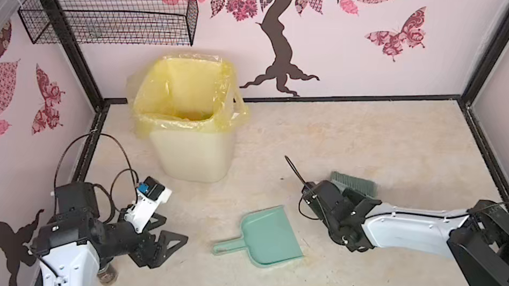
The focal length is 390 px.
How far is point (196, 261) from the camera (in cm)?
91.4
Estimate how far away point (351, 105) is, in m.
1.227
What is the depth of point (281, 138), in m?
1.141
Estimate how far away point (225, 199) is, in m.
1.014
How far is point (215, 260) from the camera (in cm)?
90.9
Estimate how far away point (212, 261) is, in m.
0.910
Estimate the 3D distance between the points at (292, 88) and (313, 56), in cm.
12.3
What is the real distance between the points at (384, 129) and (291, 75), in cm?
32.9
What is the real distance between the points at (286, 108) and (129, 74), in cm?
49.0
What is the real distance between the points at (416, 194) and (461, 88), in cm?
44.9
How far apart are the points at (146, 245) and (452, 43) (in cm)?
100.7
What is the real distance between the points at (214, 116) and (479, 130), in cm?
86.2
